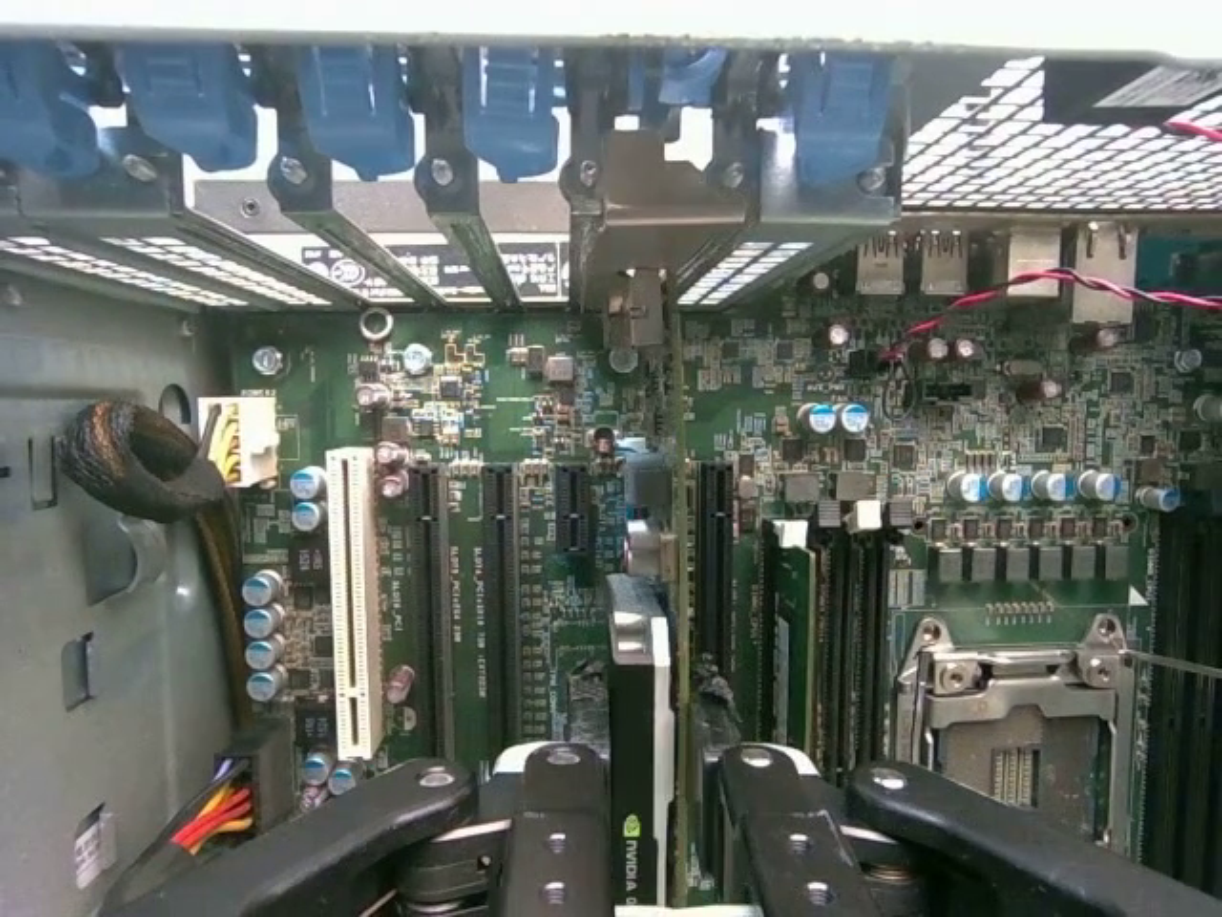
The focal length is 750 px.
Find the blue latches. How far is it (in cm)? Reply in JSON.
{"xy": [506, 96], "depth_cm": 9.1}
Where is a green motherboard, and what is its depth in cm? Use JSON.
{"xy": [514, 402], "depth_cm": 21.5}
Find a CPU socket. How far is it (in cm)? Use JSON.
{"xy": [1024, 719], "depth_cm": 22.8}
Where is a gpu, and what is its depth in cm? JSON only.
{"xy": [646, 719], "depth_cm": 12.5}
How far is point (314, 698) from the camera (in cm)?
21.7
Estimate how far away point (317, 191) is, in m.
0.10
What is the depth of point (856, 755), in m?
0.23
